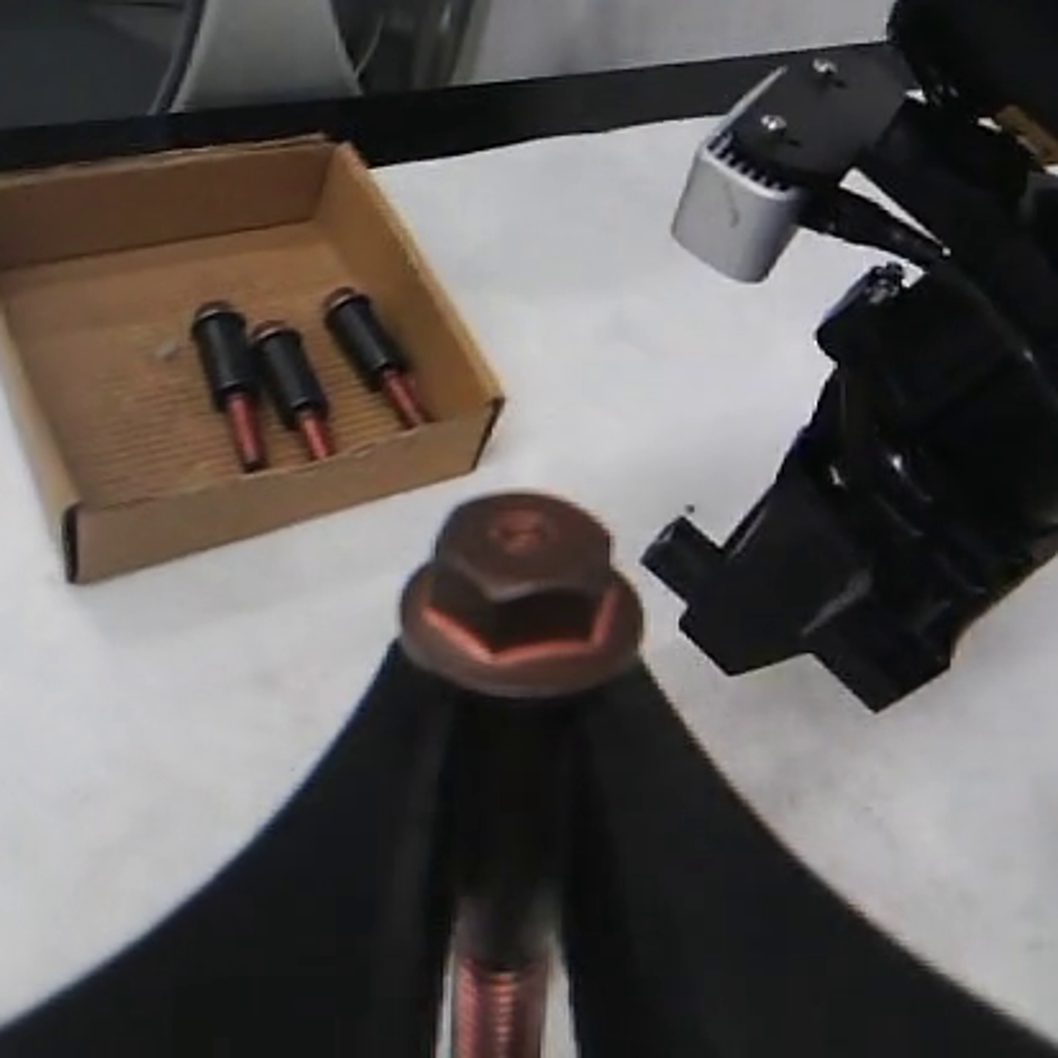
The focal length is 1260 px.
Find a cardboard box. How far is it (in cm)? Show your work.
Pixel: (93, 262)
Edge pixels: (5, 390), (425, 266)
Apparent size = √((425 - 5)² + (390 - 266)²) = 438 px
Actual size ≈ 15.9 cm
Depth = focal length × actual size / apparent size = 1260 × 15.9 / 438 = 45.7 cm
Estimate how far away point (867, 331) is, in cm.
29.7
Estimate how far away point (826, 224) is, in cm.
28.5
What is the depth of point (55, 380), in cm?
46.1
